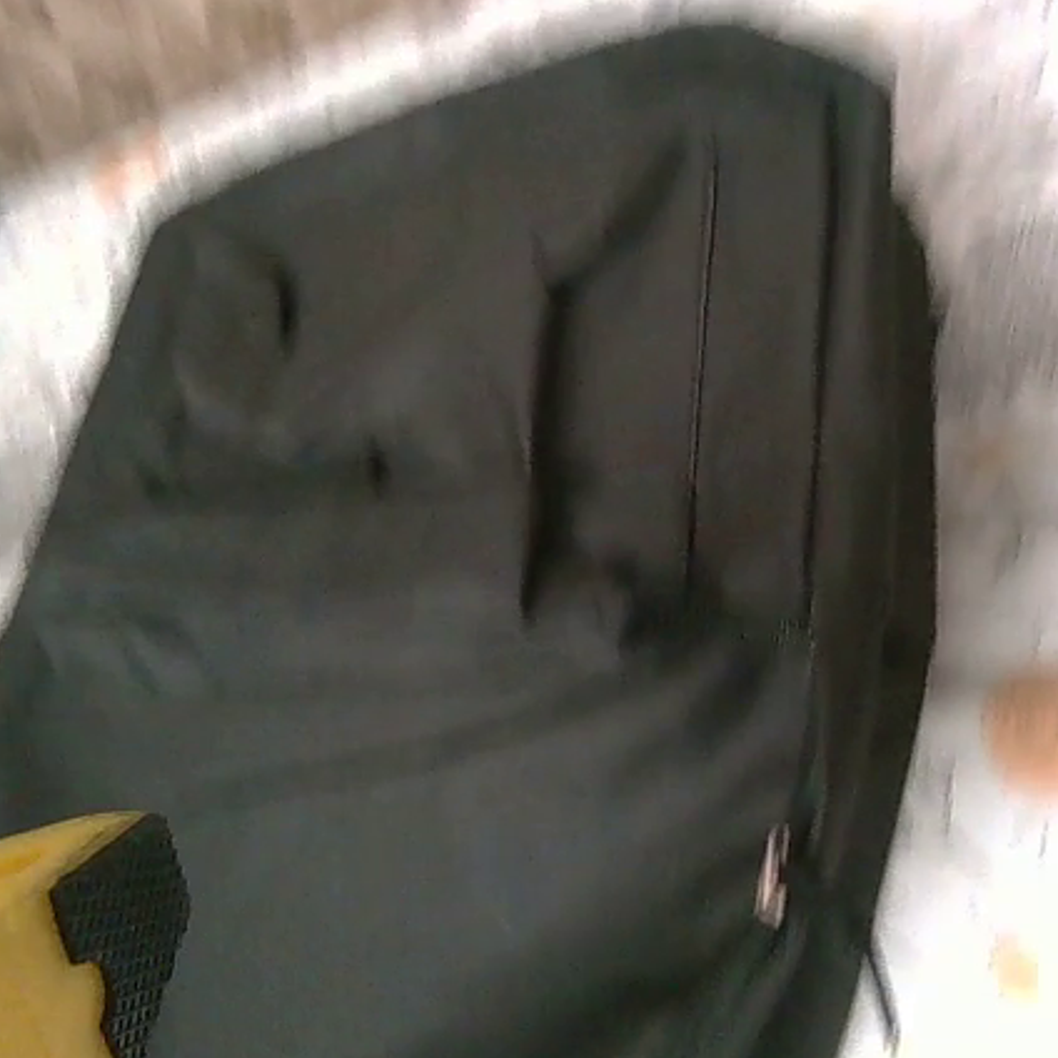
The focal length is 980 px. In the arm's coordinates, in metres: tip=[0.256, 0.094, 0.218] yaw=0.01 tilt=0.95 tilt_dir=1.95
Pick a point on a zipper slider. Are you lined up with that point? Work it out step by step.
Zipper slider: pixel (774, 864)
Going straight down, the gripper lands at: (1008, 891)
Offset right in the image ≈ -0.045 m
Offset up in the image ≈ 0.007 m
Image right, in the arm's axes = (cos(yaw), sin(yaw)) = (cos(0.01), sin(0.01)) = (1.000, 0.010)
Image up, in the arm's axes = (-sin(yaw), cos(yaw)) = (-0.010, 1.000)
Move = offset right · image right + offset up · image up = -0.045 · (1.000, 0.010) + 0.007 · (-0.010, 1.000) = (-0.045, 0.007) m
New position = tip + move = (0.256, 0.094) + (-0.045, 0.007) = (0.211, 0.101) m
Distance to move = √((-0.045)² + 0.007²) = 0.046 m
Lined up (within 0.02 m)? 0.046 ≥ 0.02, so no
